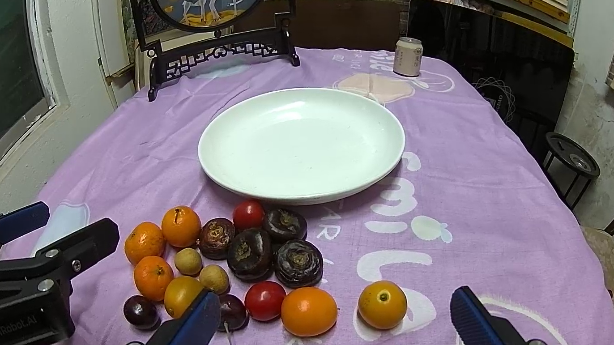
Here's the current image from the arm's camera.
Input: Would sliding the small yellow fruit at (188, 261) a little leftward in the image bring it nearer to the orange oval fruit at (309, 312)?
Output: No
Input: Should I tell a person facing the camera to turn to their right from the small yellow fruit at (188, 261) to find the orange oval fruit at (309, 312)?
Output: No
